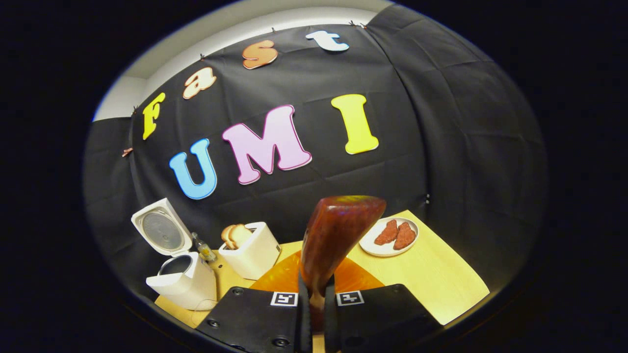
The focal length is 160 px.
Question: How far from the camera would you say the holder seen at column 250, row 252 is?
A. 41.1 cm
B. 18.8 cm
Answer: A

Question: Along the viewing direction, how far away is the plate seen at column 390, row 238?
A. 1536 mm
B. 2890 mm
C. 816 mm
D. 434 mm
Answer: D

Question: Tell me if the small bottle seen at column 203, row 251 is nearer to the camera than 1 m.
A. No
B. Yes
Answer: B

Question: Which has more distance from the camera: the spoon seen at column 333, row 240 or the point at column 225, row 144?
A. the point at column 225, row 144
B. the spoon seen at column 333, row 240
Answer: A

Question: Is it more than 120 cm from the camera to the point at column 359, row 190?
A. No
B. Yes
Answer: A

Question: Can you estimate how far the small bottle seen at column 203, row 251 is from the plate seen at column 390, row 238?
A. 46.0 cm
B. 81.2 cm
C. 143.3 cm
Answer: B

